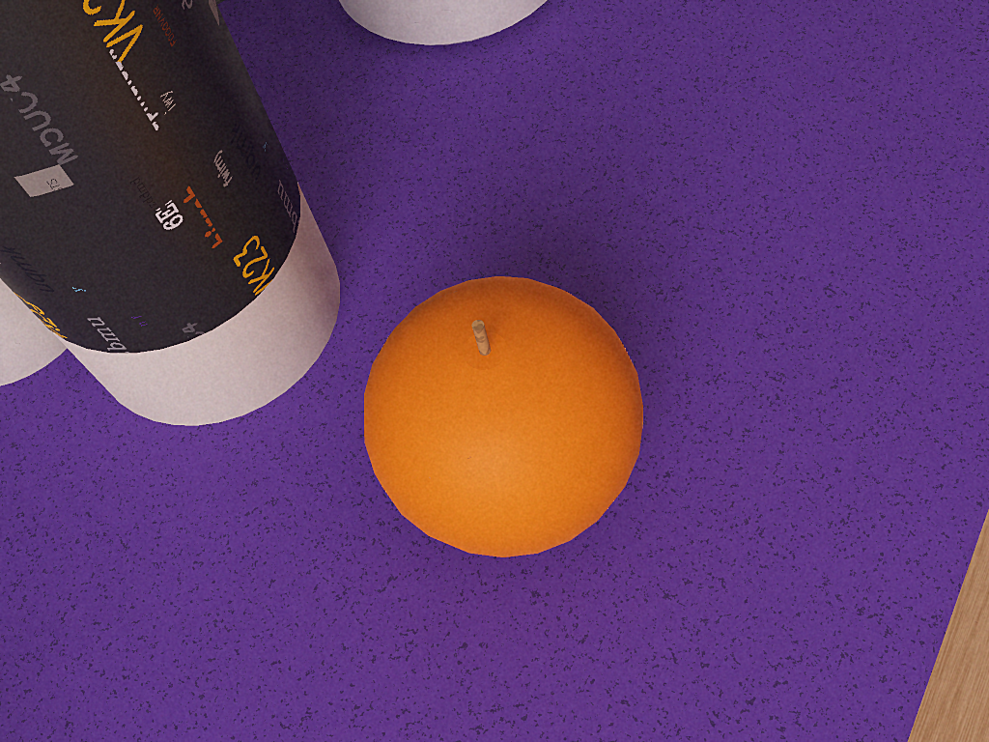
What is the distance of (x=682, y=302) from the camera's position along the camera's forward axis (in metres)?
0.288

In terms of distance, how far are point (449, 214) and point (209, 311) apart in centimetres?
9.1

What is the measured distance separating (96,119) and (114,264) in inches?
1.54

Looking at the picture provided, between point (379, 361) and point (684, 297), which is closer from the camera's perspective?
point (379, 361)

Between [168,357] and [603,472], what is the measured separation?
0.113m

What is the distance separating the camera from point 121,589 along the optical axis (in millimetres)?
268

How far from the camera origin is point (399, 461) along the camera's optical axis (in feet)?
0.727

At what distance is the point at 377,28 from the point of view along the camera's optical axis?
1.144 ft

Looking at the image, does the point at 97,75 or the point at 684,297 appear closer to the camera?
the point at 97,75

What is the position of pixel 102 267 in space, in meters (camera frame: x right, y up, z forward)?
(-0.085, 0.022, 0.225)

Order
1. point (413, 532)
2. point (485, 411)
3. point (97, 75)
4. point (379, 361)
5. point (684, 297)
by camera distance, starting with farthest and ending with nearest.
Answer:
1. point (684, 297)
2. point (413, 532)
3. point (379, 361)
4. point (485, 411)
5. point (97, 75)

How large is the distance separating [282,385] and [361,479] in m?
0.037

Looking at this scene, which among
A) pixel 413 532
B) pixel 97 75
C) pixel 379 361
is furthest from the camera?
pixel 413 532

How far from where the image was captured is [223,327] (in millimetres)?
256

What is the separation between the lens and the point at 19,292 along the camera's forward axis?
24.1 centimetres

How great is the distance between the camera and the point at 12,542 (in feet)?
0.914

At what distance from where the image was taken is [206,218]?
0.230m

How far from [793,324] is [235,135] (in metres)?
0.152

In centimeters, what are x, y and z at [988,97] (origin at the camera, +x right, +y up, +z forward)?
(14.7, 8.1, 30.9)

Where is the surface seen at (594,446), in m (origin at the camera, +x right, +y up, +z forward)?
(0.021, -0.016, 0.218)

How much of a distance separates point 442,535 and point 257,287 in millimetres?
79

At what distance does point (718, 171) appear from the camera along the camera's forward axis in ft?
1.012
